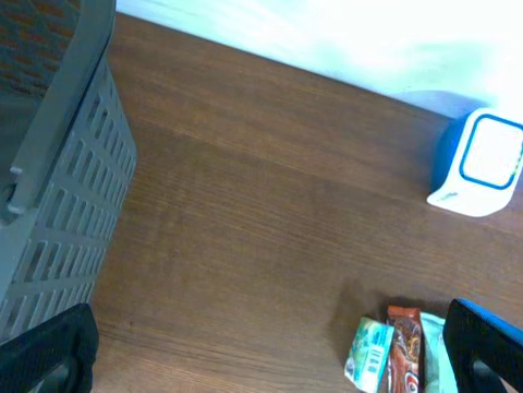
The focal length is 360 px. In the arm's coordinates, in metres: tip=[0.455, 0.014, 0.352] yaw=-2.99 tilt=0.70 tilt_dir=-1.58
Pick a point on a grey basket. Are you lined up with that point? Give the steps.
Grey basket: at (33, 164)
Where the gripper would land, going straight down: (235, 290)
Gap right in the image ≈ -0.109 m
Gap up in the image ≈ 0.066 m
Image right, in the arm's axes = (cos(yaw), sin(yaw)) = (cos(-2.99), sin(-2.99)) = (-0.989, -0.151)
Image up, in the arm's axes = (-sin(yaw), cos(yaw)) = (0.151, -0.989)
Move = gap right · image right + gap up · image up = -0.109 · (-0.989, -0.151) + 0.066 · (0.151, -0.989) = (0.118, -0.049) m
Goal = tip + move = (0.455, 0.014) + (0.118, -0.049) = (0.573, -0.035) m
Distance to move = √(0.118² + (-0.049)²) = 0.128 m
Lined up (within 0.02 m)? 0.128 ≥ 0.02, so no
